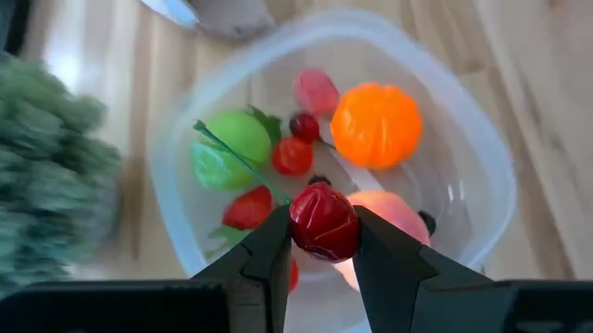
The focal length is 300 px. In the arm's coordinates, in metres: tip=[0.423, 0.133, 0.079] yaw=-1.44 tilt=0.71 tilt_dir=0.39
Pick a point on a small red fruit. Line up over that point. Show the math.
Small red fruit: at (323, 222)
Spot straight below the gripper: (326, 221)
Offset right in the picture ≈ 0.001 m
Offset up in the picture ≈ -0.004 m
Picture right, in the arm's axes = (cos(yaw), sin(yaw)) = (cos(-1.44), sin(-1.44)) = (0.130, -0.991)
Picture up, in the arm's axes = (-sin(yaw), cos(yaw)) = (0.991, 0.130)
Move = offset right * picture right + offset up * picture up = 0.001 * (0.130, -0.991) + (-0.004) * (0.991, 0.130) = (-0.004, -0.002) m
Goal = tip + move = (0.423, 0.133) + (-0.004, -0.002) = (0.419, 0.131) m
Length of the move = sqrt((-0.004)^2 + (-0.002)^2) = 0.004 m
Lined up before the move (within 0.02 m)? 0.004 < 0.02, so yes
